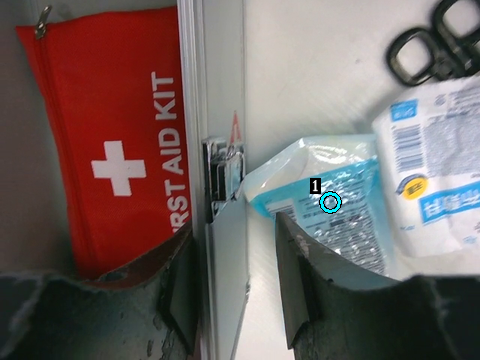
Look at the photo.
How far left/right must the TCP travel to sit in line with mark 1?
About 6.2 centimetres to the right, I think.
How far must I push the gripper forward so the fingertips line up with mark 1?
3.5 centimetres more.
